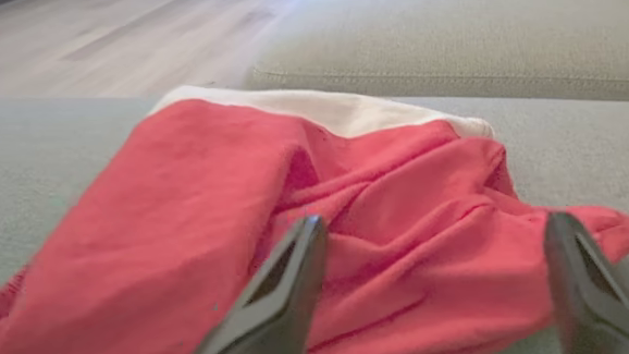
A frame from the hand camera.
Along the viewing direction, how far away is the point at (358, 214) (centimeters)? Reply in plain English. The point at (358, 214) lies at roughly 18.6 cm from the camera.
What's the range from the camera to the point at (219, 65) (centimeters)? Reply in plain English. Relative to the camera, the point at (219, 65) sits at a depth of 169.1 cm.
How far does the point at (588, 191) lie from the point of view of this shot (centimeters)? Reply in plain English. The estimated depth of the point at (588, 191) from the camera is 26.3 cm.
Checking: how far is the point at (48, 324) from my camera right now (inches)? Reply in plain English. The point at (48, 324) lies at roughly 5.1 in from the camera.
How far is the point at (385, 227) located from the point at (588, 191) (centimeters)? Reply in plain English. Taking depth into account, the point at (385, 227) and the point at (588, 191) are 14.3 cm apart.
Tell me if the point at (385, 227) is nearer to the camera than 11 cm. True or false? False.
